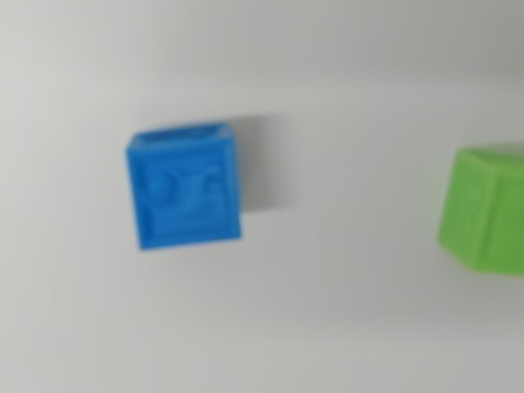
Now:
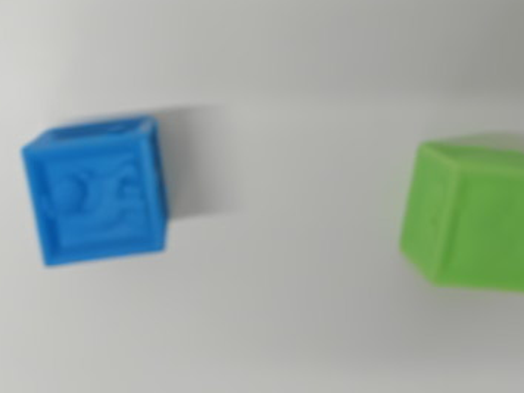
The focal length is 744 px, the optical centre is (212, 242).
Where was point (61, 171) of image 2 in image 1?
[157, 169]
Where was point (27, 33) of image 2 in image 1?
[123, 50]
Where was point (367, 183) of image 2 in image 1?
[411, 183]
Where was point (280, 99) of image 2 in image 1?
[338, 109]
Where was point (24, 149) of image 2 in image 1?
[127, 150]
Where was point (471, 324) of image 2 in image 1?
[499, 308]
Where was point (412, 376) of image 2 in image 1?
[446, 353]
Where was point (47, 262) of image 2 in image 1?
[142, 247]
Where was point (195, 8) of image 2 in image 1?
[268, 30]
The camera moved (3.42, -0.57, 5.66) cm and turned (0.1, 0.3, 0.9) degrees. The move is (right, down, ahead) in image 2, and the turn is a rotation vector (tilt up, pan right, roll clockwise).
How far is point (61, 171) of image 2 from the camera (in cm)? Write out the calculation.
In image 1: (157, 169)
Lens distortion: small
With the camera's turn undone = (157, 169) rotated by (-0.1, -0.3, -0.9) degrees = (152, 171)
Disparity in x = 152 − 61 = 91 px
Pixels from centre = 152 − 212 = -60 px
Depth = (focal length × move right − pixels from centre × move ahead) ÷ disparity = (744 × 3.42 − (-60) × 5.66) ÷ 91 = (2544.48 − (-339.6)) ÷ 91 = 2884.08 ÷ 91 = 31.7 cm
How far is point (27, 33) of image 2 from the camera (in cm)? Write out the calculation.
In image 1: (123, 50)
Lens distortion: small
With the camera's turn undone = (123, 50) rotated by (-0.1, -0.3, -0.9) degrees = (116, 53)
Disparity in x = 116 − 27 = 89 px
Pixels from centre = 116 − 212 = -96 px
Depth = (focal length × move right − pixels from centre × move ahead) ÷ disparity = (744 × 3.42 − (-96) × 5.66) ÷ 89 = (2544.48 − (-543.36)) ÷ 89 = 3087.84 ÷ 89 = 34.7 cm
